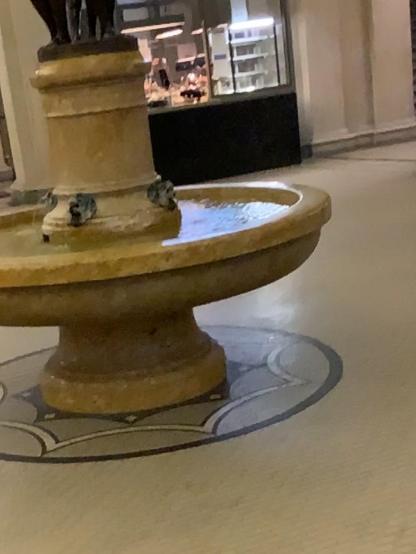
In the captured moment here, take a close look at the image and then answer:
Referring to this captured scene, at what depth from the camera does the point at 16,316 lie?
12.3 feet

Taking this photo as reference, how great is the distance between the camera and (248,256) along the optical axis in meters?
3.86

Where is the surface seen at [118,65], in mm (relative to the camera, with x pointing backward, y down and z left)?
(-4295, -894, 383)

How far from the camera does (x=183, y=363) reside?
14.5 ft

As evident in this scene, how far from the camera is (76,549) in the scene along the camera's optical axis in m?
3.03

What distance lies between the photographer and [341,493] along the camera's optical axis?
10.6 feet

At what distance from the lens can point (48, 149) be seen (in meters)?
4.42

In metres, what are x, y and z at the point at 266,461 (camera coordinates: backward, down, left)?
(-3.56, 0.67, -0.22)

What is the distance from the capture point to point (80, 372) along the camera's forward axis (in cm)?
437

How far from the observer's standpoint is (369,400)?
4068 millimetres

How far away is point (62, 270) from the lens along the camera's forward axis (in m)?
3.72
